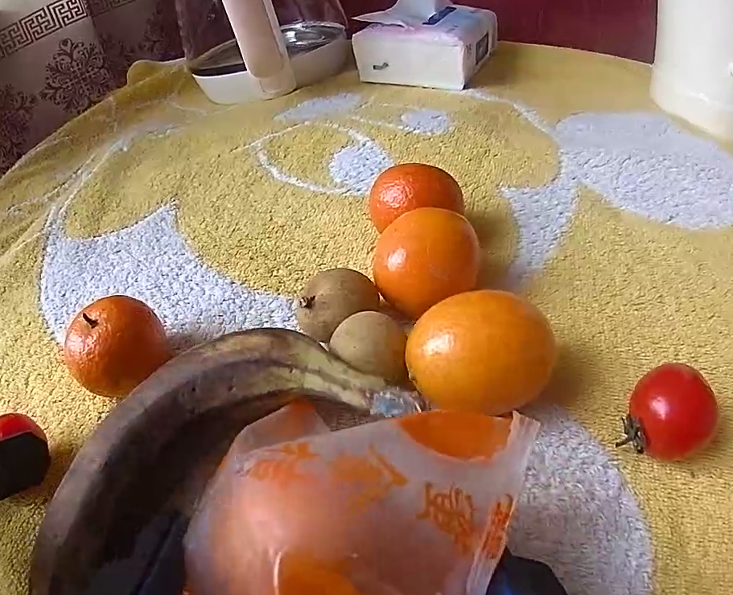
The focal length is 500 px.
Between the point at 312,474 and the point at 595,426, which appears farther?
the point at 595,426

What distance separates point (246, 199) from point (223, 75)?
201 millimetres

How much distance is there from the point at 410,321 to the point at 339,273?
30 millimetres

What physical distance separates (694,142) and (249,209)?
0.987 feet

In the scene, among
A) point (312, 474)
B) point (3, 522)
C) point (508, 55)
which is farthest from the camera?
point (508, 55)

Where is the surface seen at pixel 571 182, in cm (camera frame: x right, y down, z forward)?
(11.0, -6.5, 24.7)

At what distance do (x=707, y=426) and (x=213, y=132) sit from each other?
35.7 cm

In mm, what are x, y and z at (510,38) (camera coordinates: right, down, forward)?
(261, -474, 776)

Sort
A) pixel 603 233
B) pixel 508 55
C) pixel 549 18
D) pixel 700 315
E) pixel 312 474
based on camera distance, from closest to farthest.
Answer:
pixel 312 474, pixel 700 315, pixel 603 233, pixel 508 55, pixel 549 18

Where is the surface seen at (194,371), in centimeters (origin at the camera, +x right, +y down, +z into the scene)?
(-5.1, 2.1, 14.0)

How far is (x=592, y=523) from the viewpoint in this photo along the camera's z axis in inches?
4.60

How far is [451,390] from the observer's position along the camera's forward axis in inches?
5.28

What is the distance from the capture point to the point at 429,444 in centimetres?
9.7

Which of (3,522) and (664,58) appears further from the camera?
(664,58)

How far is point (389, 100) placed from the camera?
0.355m

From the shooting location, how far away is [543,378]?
5.35 inches

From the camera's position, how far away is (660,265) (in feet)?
0.633

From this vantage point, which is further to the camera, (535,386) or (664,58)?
(664,58)

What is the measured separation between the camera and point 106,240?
26.5 centimetres

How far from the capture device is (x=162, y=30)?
0.797 metres

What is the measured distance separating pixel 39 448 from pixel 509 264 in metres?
0.192

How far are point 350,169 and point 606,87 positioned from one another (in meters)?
0.258

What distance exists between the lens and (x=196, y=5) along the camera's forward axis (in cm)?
37.2
